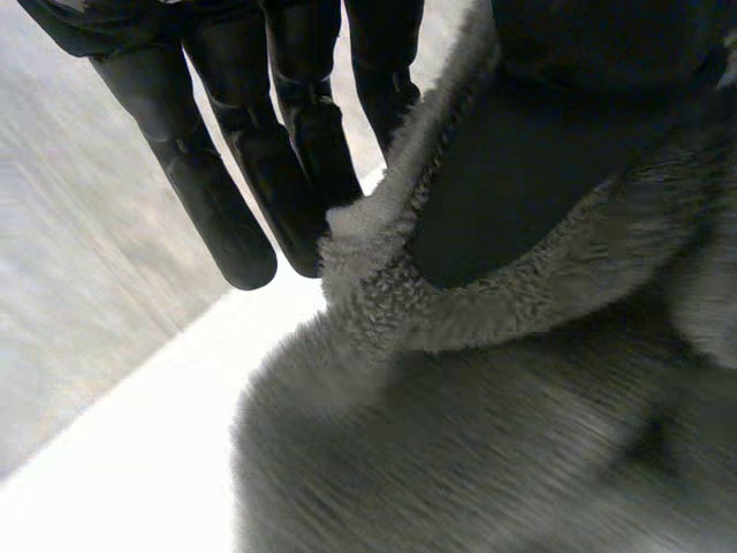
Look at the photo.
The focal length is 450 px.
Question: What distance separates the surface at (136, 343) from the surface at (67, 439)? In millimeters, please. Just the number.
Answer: 118

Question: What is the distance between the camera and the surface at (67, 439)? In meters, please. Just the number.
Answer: 0.456

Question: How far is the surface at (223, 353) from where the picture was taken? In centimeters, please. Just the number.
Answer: 46.8

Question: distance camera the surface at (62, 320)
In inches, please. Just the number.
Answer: 18.9

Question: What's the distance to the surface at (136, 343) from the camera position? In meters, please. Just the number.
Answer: 0.527

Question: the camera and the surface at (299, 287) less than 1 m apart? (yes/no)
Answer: yes

